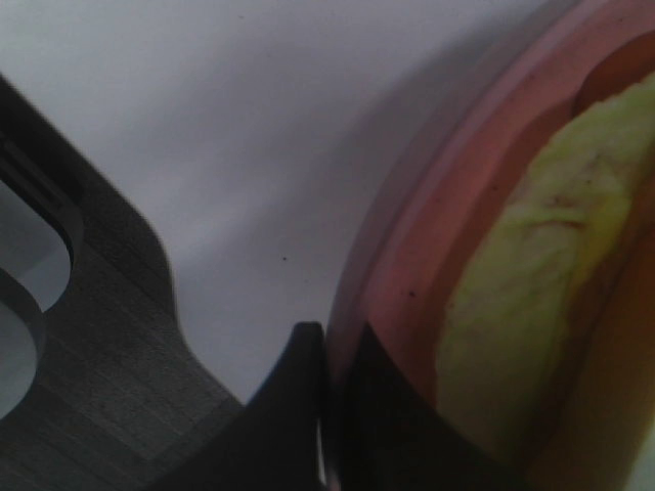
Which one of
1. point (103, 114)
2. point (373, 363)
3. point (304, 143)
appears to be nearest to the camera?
point (373, 363)

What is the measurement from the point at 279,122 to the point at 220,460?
13.9 cm

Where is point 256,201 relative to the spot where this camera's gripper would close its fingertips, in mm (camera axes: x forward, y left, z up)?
(73, 27, 41)

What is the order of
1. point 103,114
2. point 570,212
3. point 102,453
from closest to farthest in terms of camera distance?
point 570,212
point 103,114
point 102,453

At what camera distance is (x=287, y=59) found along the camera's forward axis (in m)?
0.181

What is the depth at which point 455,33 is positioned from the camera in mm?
199

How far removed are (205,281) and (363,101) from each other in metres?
0.092

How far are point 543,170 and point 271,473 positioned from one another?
8.7 centimetres

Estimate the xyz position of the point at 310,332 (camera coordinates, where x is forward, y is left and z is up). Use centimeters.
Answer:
(10.7, 0.4, -2.3)

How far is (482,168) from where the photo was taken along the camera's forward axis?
0.369 feet

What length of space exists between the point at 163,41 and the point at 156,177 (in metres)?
0.045

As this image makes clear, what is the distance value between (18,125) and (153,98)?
0.041 m

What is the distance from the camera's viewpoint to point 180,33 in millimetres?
168

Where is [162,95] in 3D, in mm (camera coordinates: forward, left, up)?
(172, 55, 44)

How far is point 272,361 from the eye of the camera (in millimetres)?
216

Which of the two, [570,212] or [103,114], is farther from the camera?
[103,114]

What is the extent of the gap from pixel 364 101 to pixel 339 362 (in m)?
0.121

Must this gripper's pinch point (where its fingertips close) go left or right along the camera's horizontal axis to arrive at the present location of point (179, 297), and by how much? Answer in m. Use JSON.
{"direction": "left", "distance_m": 0.057}

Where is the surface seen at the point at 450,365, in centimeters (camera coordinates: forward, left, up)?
(12.1, -2.9, -3.3)

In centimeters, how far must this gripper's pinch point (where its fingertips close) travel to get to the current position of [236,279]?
8.8

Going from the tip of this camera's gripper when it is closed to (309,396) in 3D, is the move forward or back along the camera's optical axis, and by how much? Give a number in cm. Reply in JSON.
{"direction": "back", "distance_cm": 3.6}

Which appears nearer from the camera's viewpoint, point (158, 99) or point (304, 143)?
point (158, 99)

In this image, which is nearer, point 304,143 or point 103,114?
point 103,114

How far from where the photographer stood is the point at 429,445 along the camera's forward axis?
0.070m

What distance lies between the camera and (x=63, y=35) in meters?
0.159

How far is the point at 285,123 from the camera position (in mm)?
188

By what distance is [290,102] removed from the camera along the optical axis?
0.611ft
